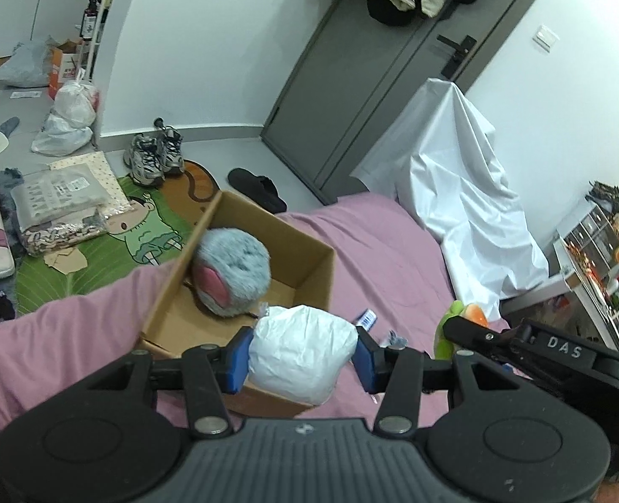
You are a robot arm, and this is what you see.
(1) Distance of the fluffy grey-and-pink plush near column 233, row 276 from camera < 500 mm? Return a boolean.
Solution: true
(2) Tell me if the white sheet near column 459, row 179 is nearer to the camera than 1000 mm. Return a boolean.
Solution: true
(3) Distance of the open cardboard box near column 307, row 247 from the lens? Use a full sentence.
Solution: Seen from the camera, the open cardboard box near column 307, row 247 lies at a depth of 364 mm.
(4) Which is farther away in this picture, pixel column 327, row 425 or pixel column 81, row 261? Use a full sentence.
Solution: Between pixel column 327, row 425 and pixel column 81, row 261, the one lying at greater depth is pixel column 81, row 261.
